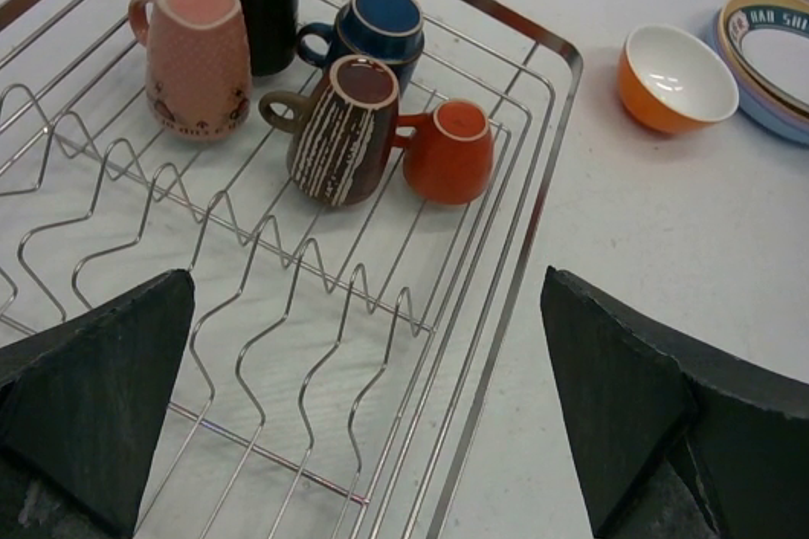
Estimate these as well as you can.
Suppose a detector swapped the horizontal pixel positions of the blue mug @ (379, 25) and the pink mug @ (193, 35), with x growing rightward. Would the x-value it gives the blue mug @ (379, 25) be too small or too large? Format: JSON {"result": "too small"}
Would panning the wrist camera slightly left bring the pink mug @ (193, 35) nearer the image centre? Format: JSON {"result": "yes"}
